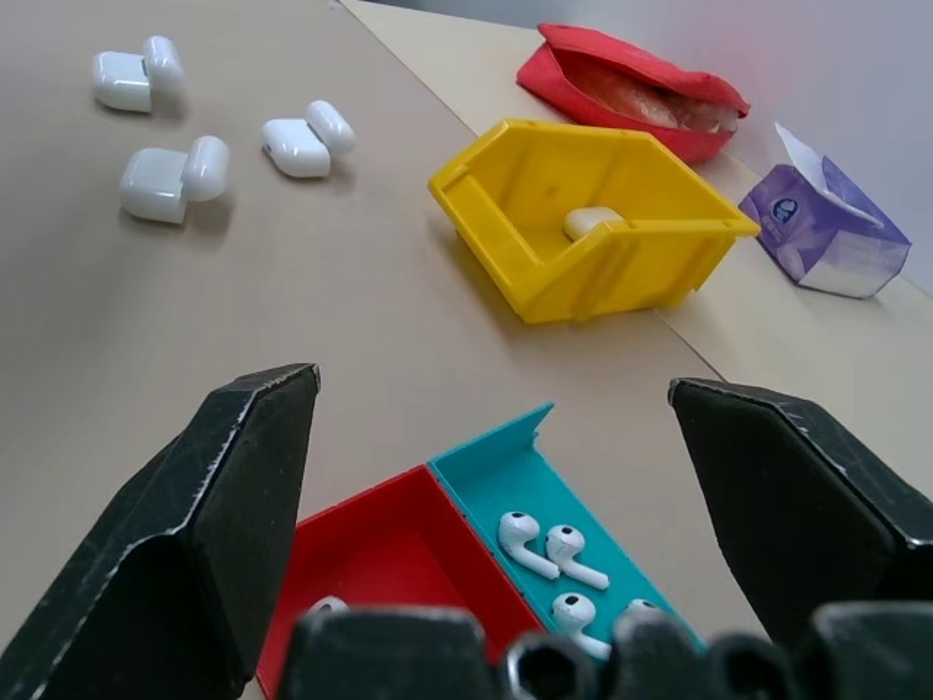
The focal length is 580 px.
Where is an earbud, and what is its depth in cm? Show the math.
Position in the image: (519, 528)
Endpoints: (509, 511), (537, 573)
Size in the image = √((537 − 509)² + (573 − 511)²) = 68 px
True size ≈ 2.6 cm
Depth = focal length × true size / size in the image = 580 × 2.6 / 68 = 22.2 cm
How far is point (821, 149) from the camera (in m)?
0.665
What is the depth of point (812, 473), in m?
0.065
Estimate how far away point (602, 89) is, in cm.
61.5
